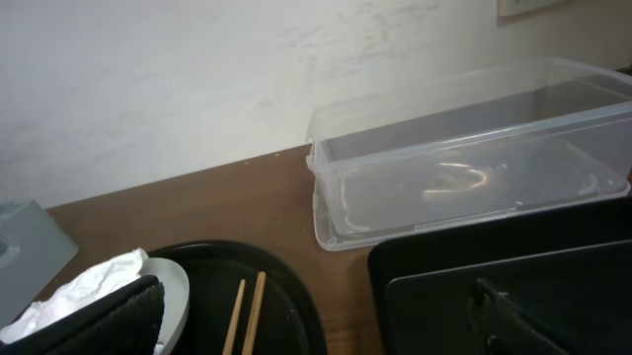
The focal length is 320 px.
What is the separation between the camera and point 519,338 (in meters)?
0.071

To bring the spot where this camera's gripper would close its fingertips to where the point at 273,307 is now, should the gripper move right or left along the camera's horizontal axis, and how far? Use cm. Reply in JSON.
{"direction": "left", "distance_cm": 3.8}

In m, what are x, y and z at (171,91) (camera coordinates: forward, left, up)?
(0.573, 0.254, 0.153)

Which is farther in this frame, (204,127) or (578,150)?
(204,127)

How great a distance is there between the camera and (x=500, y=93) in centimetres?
45.3

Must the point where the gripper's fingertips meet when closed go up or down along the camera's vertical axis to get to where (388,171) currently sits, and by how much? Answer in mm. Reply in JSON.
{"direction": "up", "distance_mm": 40}

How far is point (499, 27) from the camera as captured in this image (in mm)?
536

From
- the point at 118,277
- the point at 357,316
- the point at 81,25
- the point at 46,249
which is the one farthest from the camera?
the point at 81,25

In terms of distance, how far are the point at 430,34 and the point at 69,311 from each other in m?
0.609

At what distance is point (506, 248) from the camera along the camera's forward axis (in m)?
0.280

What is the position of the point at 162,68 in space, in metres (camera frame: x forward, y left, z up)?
(0.554, 0.262, 0.187)

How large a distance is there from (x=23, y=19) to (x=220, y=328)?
589mm

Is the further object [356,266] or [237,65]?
[237,65]

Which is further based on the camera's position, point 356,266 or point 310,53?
point 310,53

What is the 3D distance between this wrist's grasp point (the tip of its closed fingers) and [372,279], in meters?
0.190

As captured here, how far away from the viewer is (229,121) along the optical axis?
60.4cm

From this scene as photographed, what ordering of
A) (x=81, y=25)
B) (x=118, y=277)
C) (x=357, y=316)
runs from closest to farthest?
(x=357, y=316), (x=118, y=277), (x=81, y=25)

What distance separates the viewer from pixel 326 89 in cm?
58.1

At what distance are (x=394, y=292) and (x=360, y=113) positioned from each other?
258mm

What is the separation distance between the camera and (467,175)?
310 millimetres

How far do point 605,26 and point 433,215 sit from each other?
0.514 m

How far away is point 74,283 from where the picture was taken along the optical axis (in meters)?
0.306

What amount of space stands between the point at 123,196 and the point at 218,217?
286 mm

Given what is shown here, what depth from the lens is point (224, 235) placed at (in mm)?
436

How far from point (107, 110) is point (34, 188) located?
262 mm

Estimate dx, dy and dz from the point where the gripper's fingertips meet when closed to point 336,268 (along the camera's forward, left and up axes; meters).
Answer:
(0.237, -0.024, -0.061)

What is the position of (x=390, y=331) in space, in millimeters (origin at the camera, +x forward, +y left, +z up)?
(252, -61, -123)
